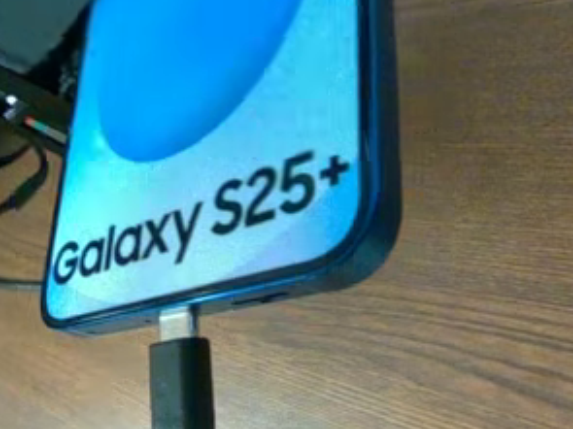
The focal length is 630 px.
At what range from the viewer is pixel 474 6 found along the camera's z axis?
1.030ft

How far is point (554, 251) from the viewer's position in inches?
10.58

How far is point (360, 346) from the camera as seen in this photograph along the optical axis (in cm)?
31.1

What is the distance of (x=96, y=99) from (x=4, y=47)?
0.038 meters

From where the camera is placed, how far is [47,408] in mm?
459

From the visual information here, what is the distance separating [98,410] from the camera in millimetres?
422

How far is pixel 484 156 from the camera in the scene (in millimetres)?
295

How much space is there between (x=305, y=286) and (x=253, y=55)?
1.61 inches

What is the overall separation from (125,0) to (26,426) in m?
0.435

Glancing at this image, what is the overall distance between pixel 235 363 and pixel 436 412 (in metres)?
0.119

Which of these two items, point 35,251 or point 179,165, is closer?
point 179,165

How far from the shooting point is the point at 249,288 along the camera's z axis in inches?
3.47

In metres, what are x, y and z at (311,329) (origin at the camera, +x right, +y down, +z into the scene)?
(0.012, 0.060, 0.329)

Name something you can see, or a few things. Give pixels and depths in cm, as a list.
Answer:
- charger (177, 389): 9.4 cm
- phone (222, 88): 10.7 cm

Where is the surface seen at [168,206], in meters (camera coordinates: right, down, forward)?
(-0.020, -0.001, 0.105)

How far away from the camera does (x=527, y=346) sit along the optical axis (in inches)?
10.49

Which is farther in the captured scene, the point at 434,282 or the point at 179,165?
the point at 434,282

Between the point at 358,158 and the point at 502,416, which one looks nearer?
the point at 358,158
